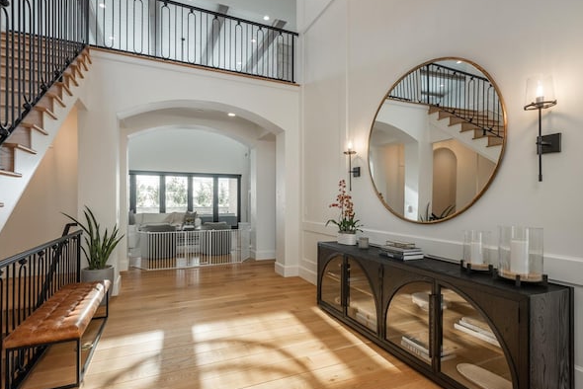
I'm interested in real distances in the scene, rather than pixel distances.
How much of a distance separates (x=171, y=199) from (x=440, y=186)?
32.1 feet

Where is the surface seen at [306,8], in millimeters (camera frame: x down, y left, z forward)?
(-3047, -246, 4986)

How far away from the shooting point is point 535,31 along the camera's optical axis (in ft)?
6.56

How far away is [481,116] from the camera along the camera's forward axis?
2304mm

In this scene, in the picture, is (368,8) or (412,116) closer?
(412,116)

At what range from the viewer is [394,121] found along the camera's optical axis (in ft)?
10.3

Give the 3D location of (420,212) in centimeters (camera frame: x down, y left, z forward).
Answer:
(17, -118, 281)

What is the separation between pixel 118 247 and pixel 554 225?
15.8ft

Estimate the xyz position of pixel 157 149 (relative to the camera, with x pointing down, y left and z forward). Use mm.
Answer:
(-1565, 4668, 10426)

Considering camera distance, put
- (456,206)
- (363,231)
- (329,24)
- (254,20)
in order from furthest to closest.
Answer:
(254,20) > (329,24) > (363,231) > (456,206)

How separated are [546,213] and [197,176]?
10458mm

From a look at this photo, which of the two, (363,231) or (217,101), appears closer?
(363,231)

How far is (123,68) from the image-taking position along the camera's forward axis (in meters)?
3.93

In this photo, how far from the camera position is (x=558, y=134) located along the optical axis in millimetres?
1862

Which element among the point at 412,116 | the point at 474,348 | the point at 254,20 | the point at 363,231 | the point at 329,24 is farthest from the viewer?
the point at 254,20

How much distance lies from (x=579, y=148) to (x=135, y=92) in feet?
14.7

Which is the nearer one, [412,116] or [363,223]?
[412,116]

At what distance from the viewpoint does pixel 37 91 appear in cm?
247

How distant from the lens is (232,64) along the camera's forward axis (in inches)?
348

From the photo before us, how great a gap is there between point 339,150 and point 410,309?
7.38 feet

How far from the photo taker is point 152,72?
4.10 meters

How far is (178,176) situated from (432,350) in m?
10.2

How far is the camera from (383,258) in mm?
2644
